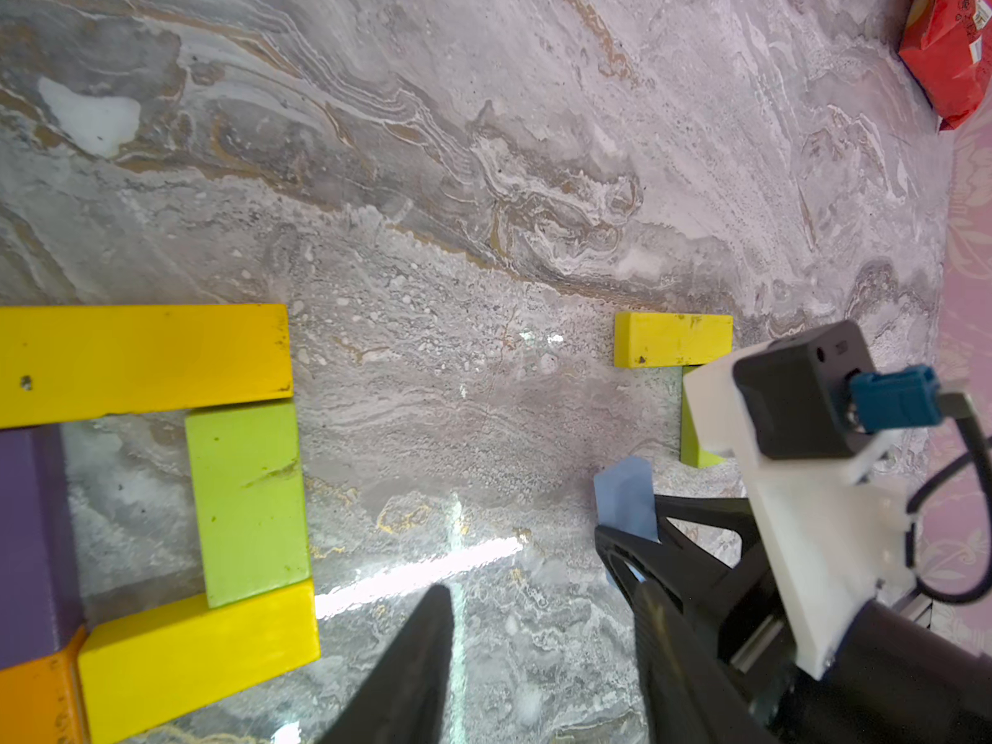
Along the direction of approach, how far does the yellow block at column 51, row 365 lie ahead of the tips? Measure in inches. Around 1.5 in
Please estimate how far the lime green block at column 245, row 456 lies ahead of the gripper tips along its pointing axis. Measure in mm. Around 47 mm
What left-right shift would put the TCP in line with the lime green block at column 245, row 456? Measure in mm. 98 mm to the left
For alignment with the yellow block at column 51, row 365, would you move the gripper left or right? Left
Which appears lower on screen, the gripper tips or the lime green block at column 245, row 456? The gripper tips
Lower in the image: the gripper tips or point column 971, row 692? Point column 971, row 692
